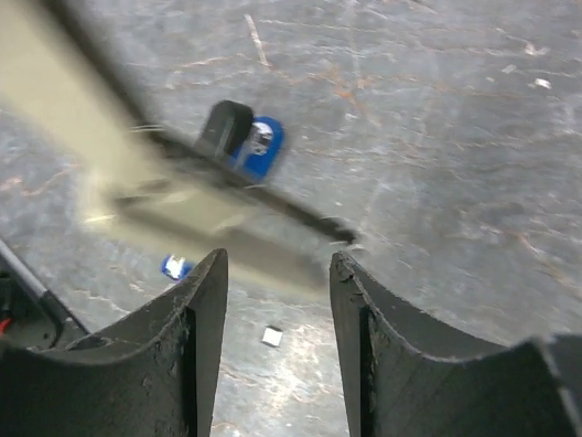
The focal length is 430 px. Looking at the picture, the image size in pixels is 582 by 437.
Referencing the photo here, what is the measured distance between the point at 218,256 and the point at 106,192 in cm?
4.0

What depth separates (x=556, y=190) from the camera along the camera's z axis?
266 mm

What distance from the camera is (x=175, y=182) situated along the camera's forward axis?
0.120 metres

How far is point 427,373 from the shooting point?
4.9 centimetres

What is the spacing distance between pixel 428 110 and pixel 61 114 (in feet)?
0.876

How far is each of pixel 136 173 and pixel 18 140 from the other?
19.69 inches

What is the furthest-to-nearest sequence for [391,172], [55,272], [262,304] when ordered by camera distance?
1. [55,272]
2. [262,304]
3. [391,172]

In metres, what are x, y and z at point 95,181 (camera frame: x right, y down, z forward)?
(-0.052, -0.010, 0.113)

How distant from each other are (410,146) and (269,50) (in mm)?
158

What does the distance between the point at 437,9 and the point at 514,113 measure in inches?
3.97

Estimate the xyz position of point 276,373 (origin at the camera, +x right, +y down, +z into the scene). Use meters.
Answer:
(-0.011, 0.114, 0.321)

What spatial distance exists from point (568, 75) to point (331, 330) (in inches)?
9.02

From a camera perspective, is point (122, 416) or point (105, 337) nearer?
point (122, 416)

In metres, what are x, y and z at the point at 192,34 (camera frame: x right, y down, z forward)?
(-0.098, -0.182, 0.420)

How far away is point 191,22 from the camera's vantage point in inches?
16.71

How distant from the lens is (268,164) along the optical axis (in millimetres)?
353

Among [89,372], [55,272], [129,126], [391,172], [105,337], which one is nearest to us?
[89,372]

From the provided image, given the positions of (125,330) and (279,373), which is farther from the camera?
(279,373)

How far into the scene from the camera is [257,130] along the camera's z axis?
34.9cm

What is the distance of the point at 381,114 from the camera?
0.323 m

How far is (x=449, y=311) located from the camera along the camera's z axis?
10.99 inches

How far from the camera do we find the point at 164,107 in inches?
16.46

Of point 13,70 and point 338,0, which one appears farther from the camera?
point 338,0
